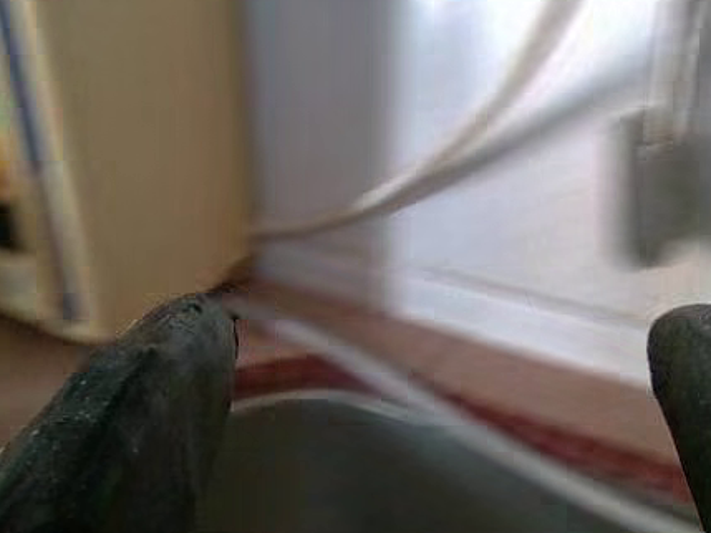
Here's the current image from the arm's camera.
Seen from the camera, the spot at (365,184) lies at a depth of 43.8 cm.
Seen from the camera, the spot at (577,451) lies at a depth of 32.6 cm.
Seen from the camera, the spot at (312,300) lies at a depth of 47.8 cm.
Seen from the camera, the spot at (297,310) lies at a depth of 46.5 cm.
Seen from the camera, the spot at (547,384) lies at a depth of 38.0 cm.
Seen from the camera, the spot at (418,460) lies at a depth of 36.3 cm.
